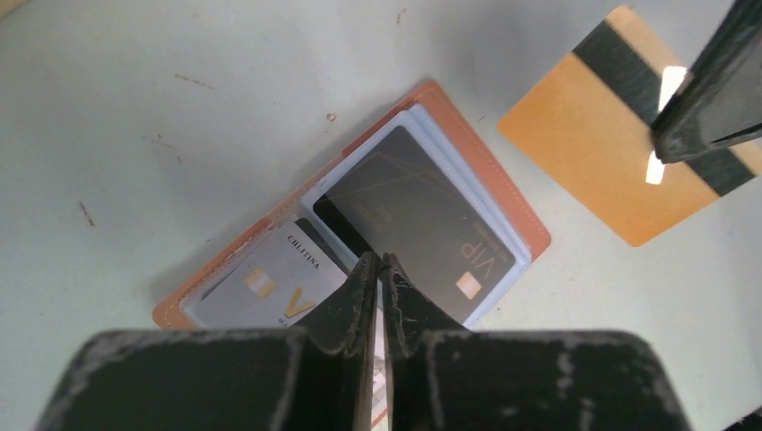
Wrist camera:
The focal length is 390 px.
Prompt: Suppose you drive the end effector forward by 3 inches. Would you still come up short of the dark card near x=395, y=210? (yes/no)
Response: No.

